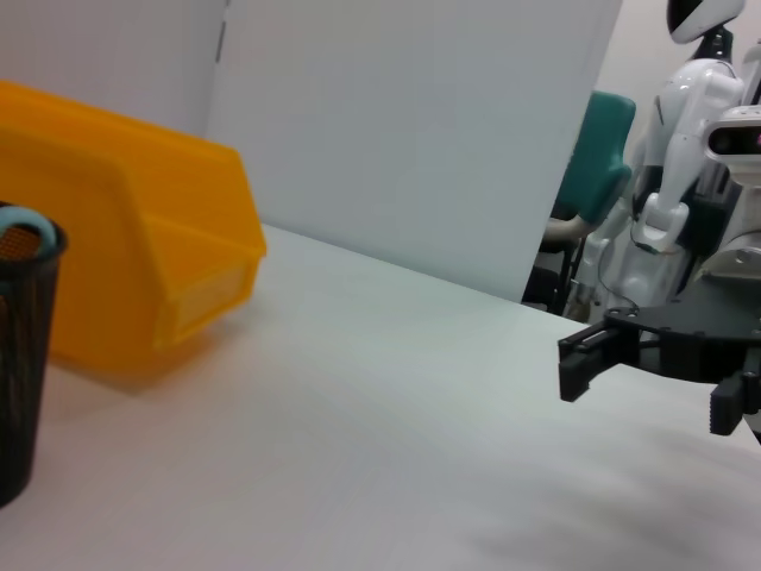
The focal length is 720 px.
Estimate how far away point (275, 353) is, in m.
0.487
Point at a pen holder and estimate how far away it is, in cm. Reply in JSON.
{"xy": [18, 357], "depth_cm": 26.2}
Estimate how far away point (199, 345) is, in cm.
47.0
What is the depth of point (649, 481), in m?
0.452
